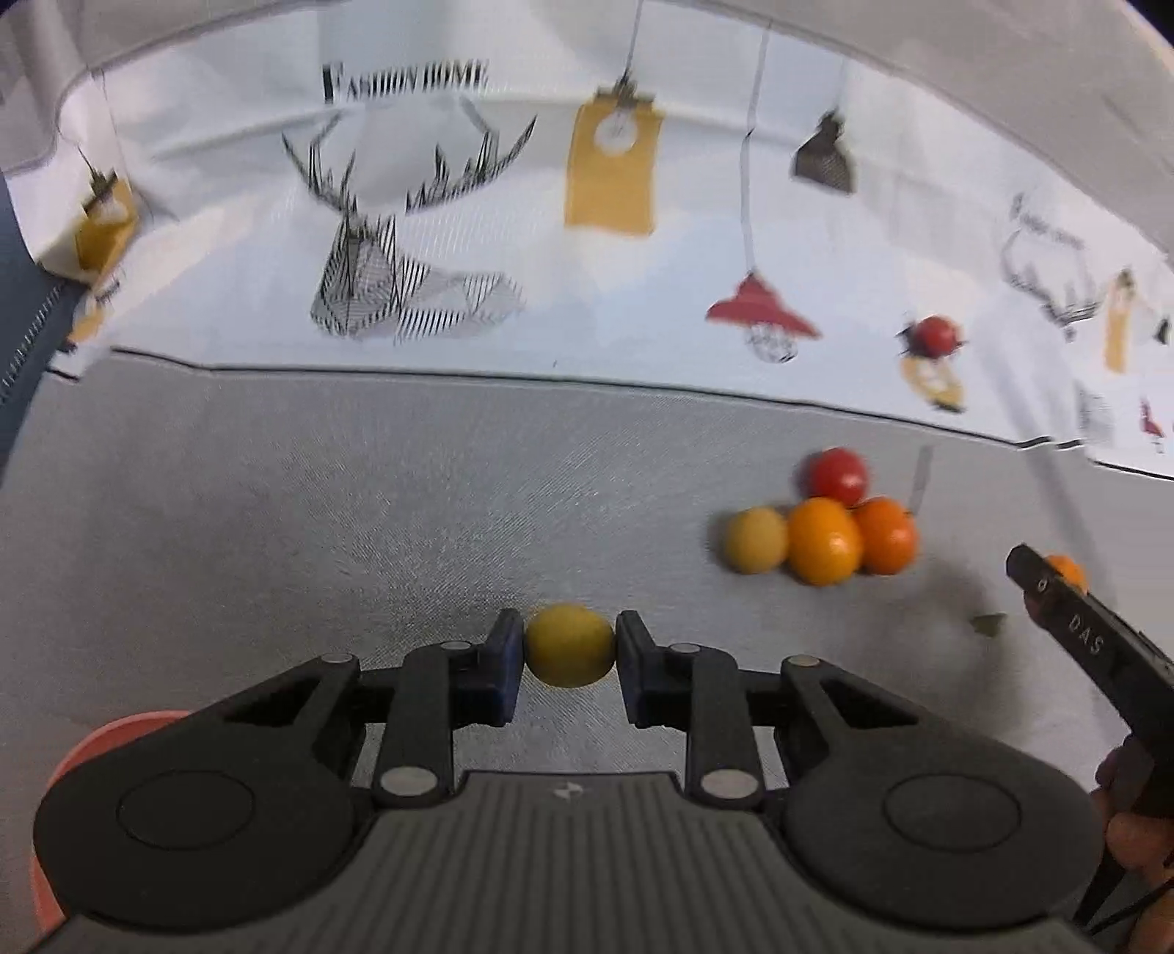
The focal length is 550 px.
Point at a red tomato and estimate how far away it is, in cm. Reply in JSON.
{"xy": [837, 475], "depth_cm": 24.5}
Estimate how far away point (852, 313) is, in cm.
33.6
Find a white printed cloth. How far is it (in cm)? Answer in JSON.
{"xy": [661, 293], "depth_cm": 31.5}
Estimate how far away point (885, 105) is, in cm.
29.7
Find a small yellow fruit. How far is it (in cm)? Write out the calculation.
Position in the image: (571, 646)
Opposite edges: (570, 603), (570, 687)
Size in pixels = 687 - 603 = 84 px
Actual size ≈ 2.1 cm
Depth = focal length × actual size / size in pixels = 550 × 2.1 / 84 = 13.8 cm
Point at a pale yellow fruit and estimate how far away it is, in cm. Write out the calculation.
Position in the image: (756, 539)
Opposite edges: (750, 507), (757, 573)
Size in pixels = √((757 - 750)² + (573 - 507)²) = 66 px
Actual size ≈ 2.9 cm
Depth = focal length × actual size / size in pixels = 550 × 2.9 / 66 = 24.2 cm
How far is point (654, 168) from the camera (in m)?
0.331
